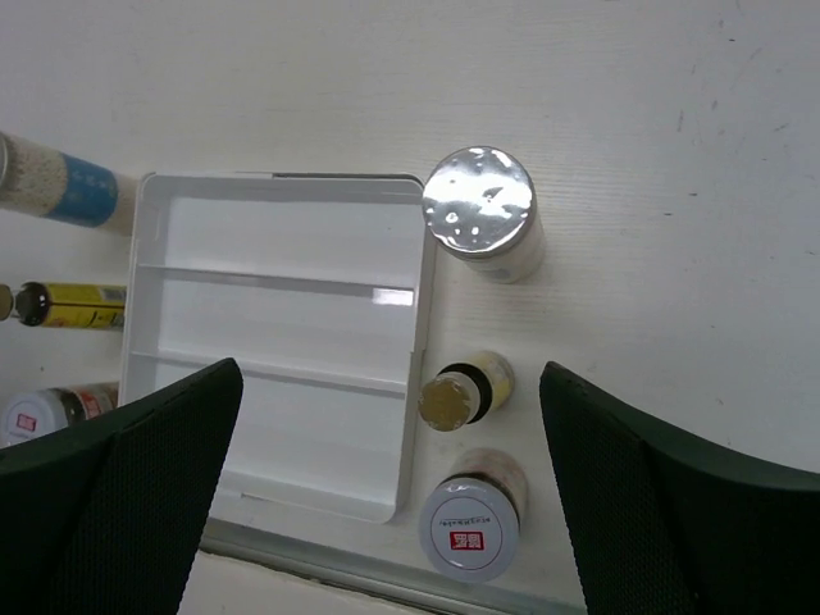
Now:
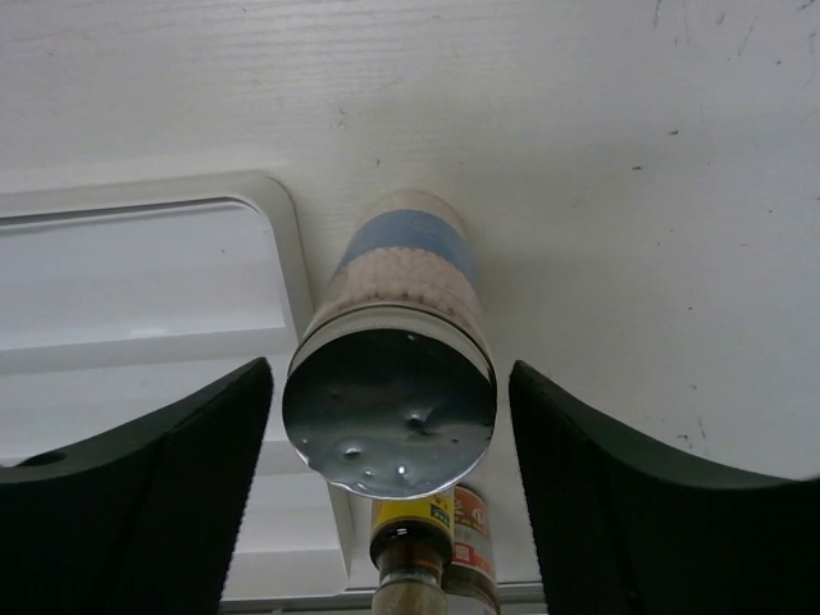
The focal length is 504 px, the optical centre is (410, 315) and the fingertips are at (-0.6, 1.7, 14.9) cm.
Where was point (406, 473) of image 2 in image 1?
[477, 234]
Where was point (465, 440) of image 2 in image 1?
[512, 212]
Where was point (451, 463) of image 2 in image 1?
[502, 228]
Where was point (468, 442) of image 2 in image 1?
[515, 215]
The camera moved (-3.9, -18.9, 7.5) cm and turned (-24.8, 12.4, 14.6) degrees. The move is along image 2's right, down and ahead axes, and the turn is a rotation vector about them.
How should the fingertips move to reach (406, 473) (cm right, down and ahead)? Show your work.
In image 1: (477, 234)
Lens distortion: small
With the camera's turn undone = (477, 234) rotated by (24.8, -12.4, -14.6) degrees = (310, -25)
Parallax in y = -25 - 473 = -498 px
Pixels from centre = -25 - 315 = -340 px
Depth = (focal length · move down - pixels from centre · move ahead) / parallax = (504 · (-18.9) - (-340) · 7.5) / (-498) = (-9525.6 - (-2550)) / (-498) = -6975.6 / (-498) = 14.0 cm
Right of the camera = (x - centre x) · depth / focal length = (406 - 410) · 14.0 / 504 = -0.1 cm
Down from the camera = (y - centre y) · depth / focal length = (473 - 315) · 14.0 / 504 = 4.4 cm
From the fingertips = (right, down, depth) - fingertips = (-0.1, 4.4, 14.0) - (-0.6, 1.7, 14.9) = (0.5, 2.7, -0.9) cm
Would the fingertips close on that exact spot? maybe
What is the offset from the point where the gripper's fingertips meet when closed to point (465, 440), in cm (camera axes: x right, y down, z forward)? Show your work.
In image 1: (512, 212)
Lens distortion: small
With the camera's turn undone = (512, 212) rotated by (24.8, -12.4, -14.6) degrees = (344, -64)
Parallax in y = -64 - 440 = -504 px
Pixels from centre = -64 - 315 = -379 px
Depth = (focal length · move down - pixels from centre · move ahead) / parallax = (504 · (-18.9) - (-379) · 7.5) / (-504) = (-9525.6 - (-2842.5)) / (-504) = -6683.1 / (-504) = 13.3 cm
Right of the camera = (x - centre x) · depth / focal length = (465 - 410) · 13.3 / 504 = 1.5 cm
Down from the camera = (y - centre y) · depth / focal length = (440 - 315) · 13.3 / 504 = 3.3 cm
From the fingertips = (right, down, depth) - fingertips = (1.5, 3.3, 13.3) - (-0.6, 1.7, 14.9) = (2.1, 1.6, -1.6) cm
Would the fingertips close on that exact spot? maybe
